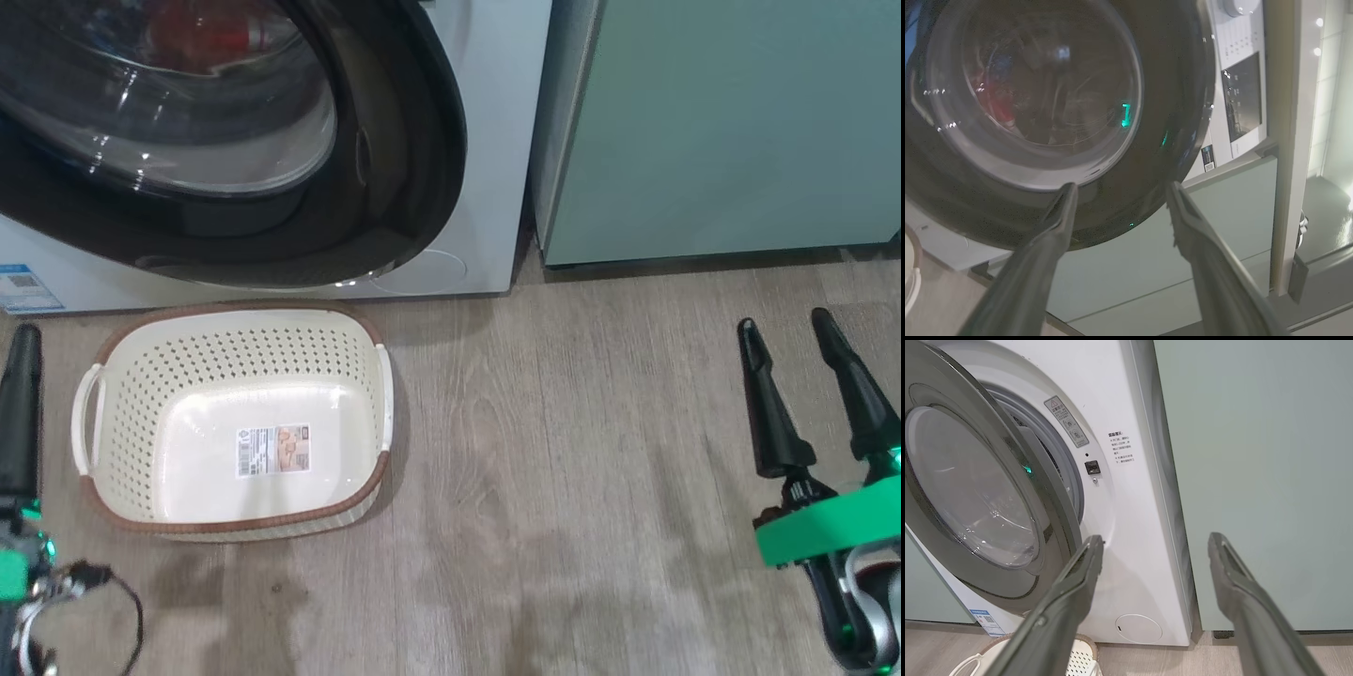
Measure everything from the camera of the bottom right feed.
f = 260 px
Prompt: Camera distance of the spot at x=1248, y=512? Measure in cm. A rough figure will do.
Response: Roughly 40 cm.

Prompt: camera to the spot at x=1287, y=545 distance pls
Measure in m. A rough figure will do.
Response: Close to 0.42 m.

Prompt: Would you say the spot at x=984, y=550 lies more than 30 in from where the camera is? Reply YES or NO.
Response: NO.

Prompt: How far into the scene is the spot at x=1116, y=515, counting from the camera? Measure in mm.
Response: Its depth is about 457 mm.

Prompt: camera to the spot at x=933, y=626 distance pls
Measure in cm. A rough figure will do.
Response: Close to 101 cm.

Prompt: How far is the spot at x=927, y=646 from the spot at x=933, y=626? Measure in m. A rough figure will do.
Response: I get 0.10 m.

